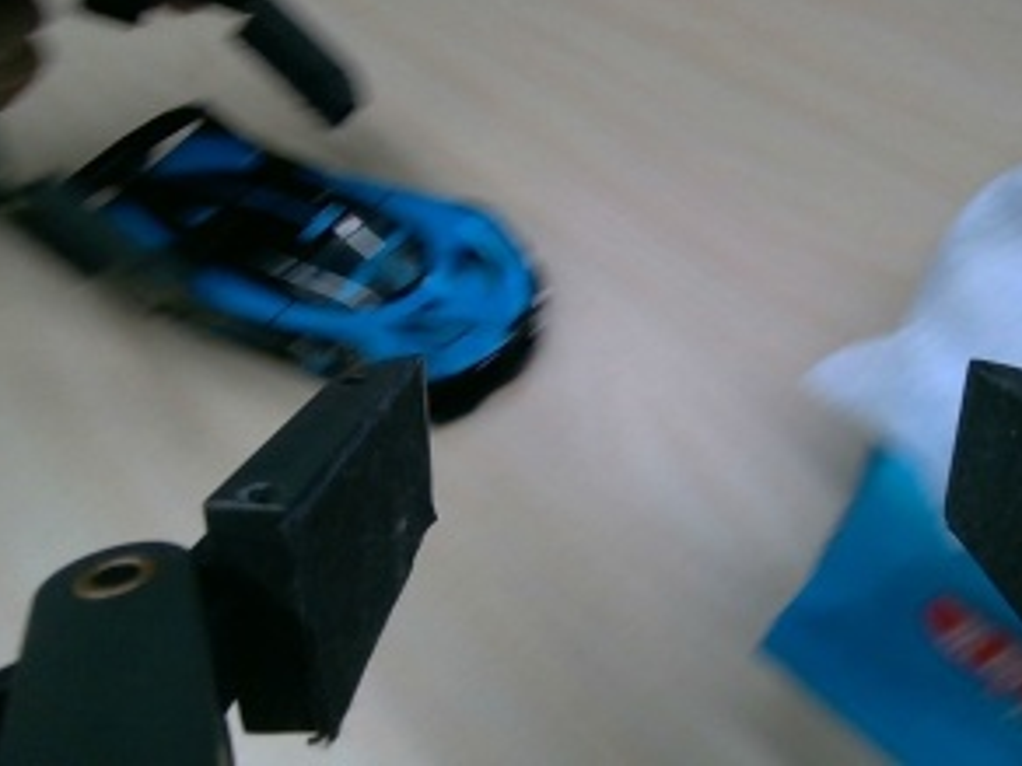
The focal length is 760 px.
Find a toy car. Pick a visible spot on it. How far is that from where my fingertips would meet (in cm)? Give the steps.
Where the fingertips would meet: at (674, 390), depth ≈ 11.2 cm
Toy car: at (351, 267), depth ≈ 22.0 cm
Ahead = object depth − fingertip depth = 22.0 − 11.2 = 10.8 cm
Right of the fingertips ≈ -8.5 cm
Down from the fingertips ≈ -2.9 cm
Straight-line distance = √(ahead² + right² + down²) = √(10.8² + (-8.5)² + (-2.9)²) = 14.0 cm
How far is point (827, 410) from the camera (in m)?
0.214
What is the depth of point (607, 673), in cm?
17.1
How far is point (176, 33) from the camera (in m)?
0.345
